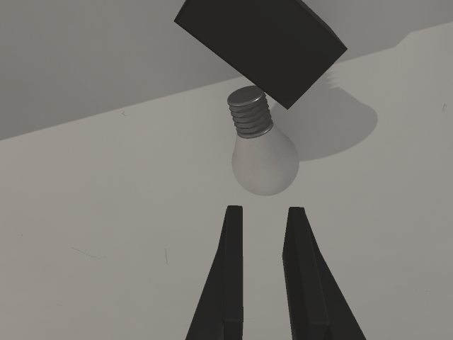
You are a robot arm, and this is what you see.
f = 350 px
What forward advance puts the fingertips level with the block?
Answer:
approx. 3.9 cm
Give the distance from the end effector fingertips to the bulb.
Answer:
approx. 4.5 cm
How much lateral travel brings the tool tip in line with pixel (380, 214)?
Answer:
7.7 cm right
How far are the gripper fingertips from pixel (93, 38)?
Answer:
approx. 11.0 cm
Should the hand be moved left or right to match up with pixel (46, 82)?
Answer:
left
